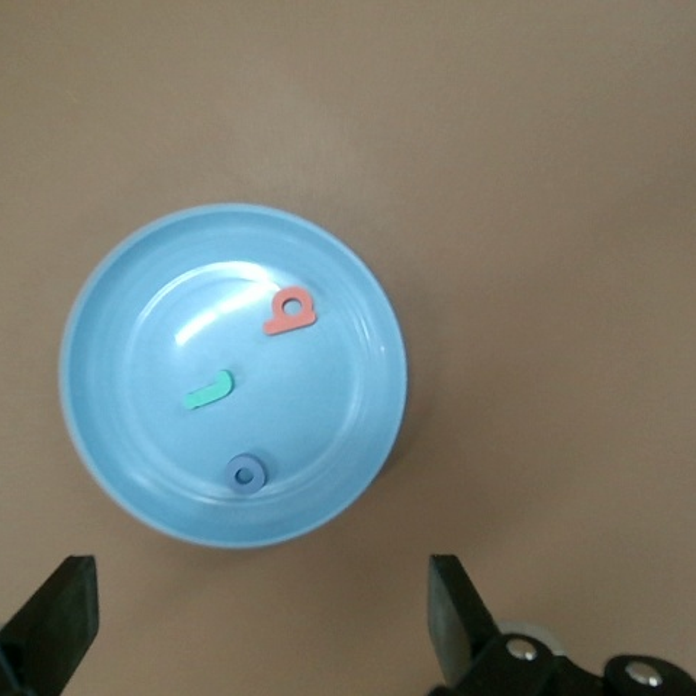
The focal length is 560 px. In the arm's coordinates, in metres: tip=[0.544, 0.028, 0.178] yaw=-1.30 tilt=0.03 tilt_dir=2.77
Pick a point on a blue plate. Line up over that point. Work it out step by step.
Blue plate: at (232, 428)
Going straight down, the gripper lands at: (288, 424)
Gap right in the image ≈ -0.034 m
Gap up in the image ≈ -0.002 m
Image right, in the arm's axes = (cos(yaw), sin(yaw)) = (cos(-1.30), sin(-1.30)) = (0.267, -0.964)
Image up, in the arm's axes = (-sin(yaw), cos(yaw)) = (0.964, 0.267)
Move = gap right × image right + gap up × image up = -0.034 × (0.267, -0.964) + (-0.002) × (0.964, 0.267) = (-0.011, 0.032) m
New position = tip + move = (0.544, 0.028) + (-0.011, 0.032) = (0.533, 0.060) m
Length of the move = √((-0.011)² + 0.032²) = 0.034 m
Lined up already (within 0.02 m)? 0.034 ≥ 0.02, so no
